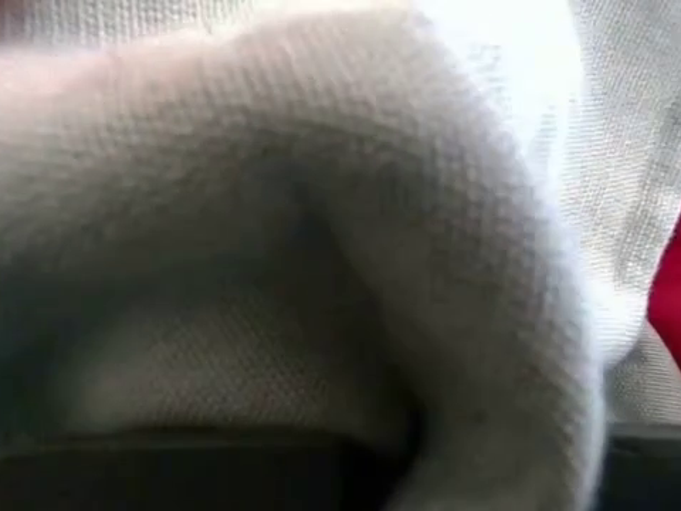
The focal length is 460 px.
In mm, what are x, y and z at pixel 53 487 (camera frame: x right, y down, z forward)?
(-23, 18, 36)

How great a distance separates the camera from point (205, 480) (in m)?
0.036

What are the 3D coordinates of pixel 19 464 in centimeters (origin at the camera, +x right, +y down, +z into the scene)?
(-2.5, 1.6, 3.5)

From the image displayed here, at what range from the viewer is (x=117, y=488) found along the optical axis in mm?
36

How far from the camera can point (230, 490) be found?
0.036 m

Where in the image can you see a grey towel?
(487, 412)

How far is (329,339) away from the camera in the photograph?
5.8cm

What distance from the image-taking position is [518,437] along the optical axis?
0.049 meters

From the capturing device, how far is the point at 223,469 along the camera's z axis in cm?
3.5

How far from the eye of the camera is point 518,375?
0.160ft

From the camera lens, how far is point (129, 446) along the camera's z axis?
0.035 meters

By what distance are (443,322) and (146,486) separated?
0.033 m
